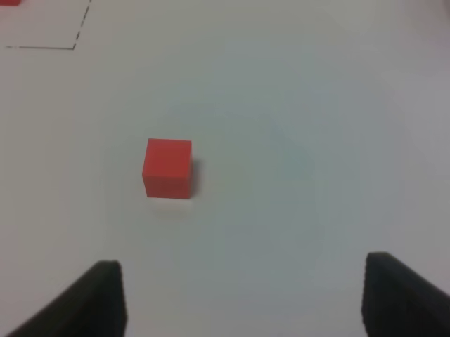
**In a straight line, how far is the red cube from the fingertips?**
around 26.4 centimetres

